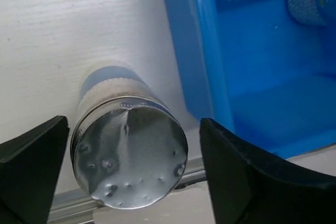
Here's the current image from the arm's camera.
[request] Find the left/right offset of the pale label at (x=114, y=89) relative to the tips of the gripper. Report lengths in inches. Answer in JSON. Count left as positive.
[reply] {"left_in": 0.4}
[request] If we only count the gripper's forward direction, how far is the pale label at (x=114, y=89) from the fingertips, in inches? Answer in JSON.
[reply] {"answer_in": 0.7}
